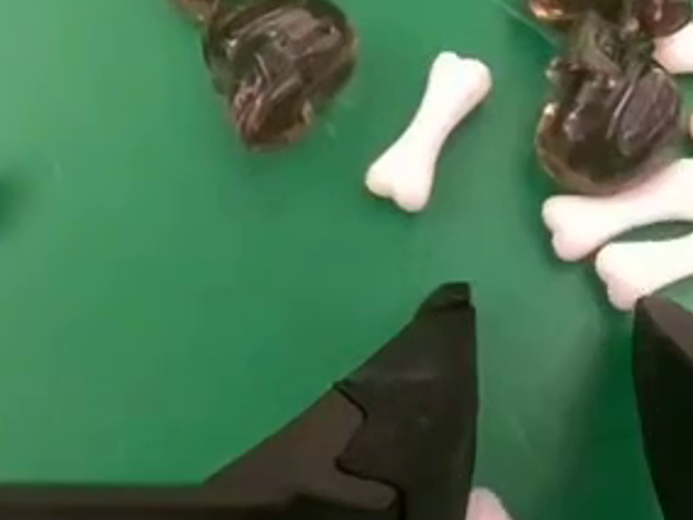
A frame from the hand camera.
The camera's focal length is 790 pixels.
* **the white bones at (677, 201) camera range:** 11.2 centimeters.
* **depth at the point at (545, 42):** 12.3 centimeters.
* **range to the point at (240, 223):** 12.5 centimeters.
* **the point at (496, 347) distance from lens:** 11.6 centimeters.
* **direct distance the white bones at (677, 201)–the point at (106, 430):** 8.8 centimeters.
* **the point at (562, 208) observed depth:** 11.5 centimeters.
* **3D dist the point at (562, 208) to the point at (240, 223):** 4.9 centimeters.
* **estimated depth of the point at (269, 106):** 11.4 centimeters.
